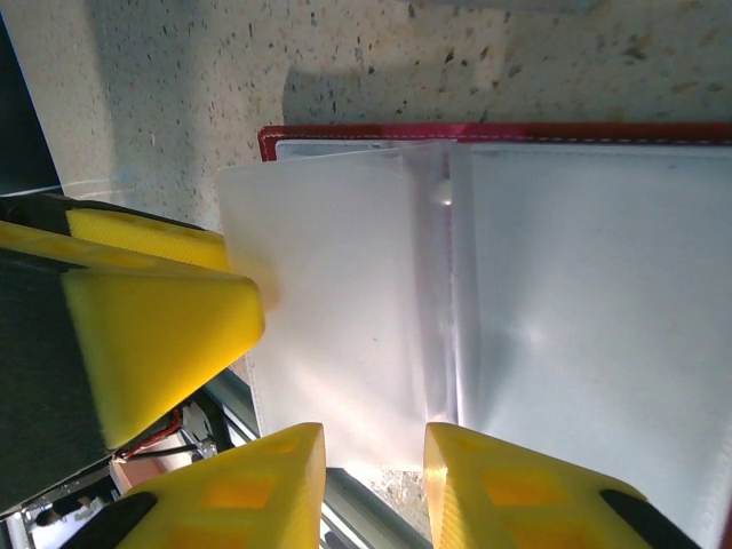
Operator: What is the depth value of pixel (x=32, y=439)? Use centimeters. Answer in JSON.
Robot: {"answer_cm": 8.1}
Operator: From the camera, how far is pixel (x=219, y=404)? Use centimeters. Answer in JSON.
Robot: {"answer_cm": 33.7}
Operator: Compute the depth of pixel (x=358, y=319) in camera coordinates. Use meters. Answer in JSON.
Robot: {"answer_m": 0.105}
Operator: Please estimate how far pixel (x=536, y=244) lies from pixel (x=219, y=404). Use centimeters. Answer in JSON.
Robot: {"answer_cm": 30.4}
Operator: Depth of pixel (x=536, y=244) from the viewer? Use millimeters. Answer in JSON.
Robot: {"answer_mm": 91}
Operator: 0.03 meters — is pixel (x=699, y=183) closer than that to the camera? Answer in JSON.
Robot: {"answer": false}
